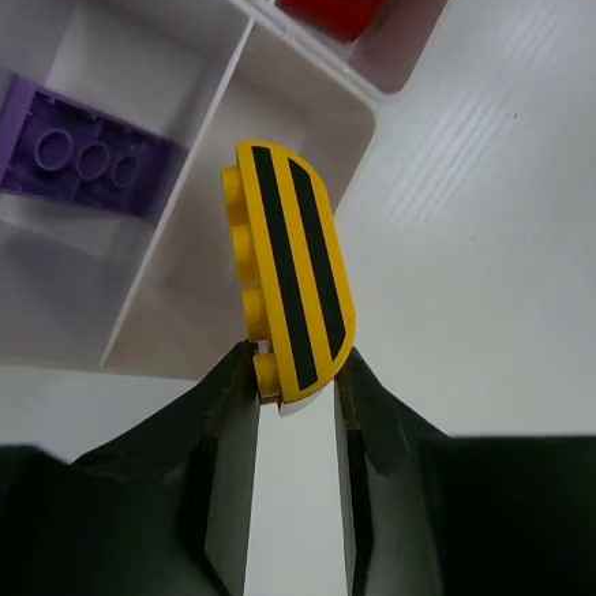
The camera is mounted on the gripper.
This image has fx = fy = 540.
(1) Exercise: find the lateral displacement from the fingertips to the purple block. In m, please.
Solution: It comes to 0.071 metres left.
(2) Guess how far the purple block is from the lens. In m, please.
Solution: Around 0.160 metres.
